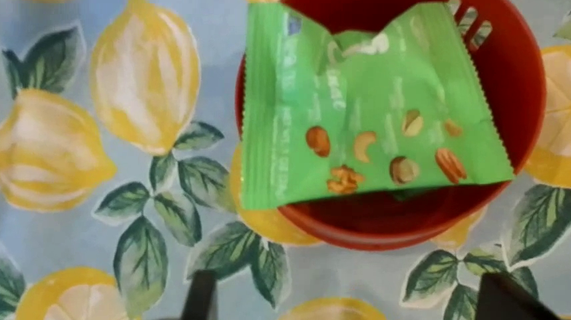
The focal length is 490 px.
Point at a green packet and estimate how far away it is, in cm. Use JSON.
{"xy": [370, 117], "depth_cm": 19.2}
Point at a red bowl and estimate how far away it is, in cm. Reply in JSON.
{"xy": [361, 222], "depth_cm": 24.9}
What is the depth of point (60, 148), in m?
0.29
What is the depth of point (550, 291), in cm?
24.8
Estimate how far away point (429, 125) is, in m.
0.19
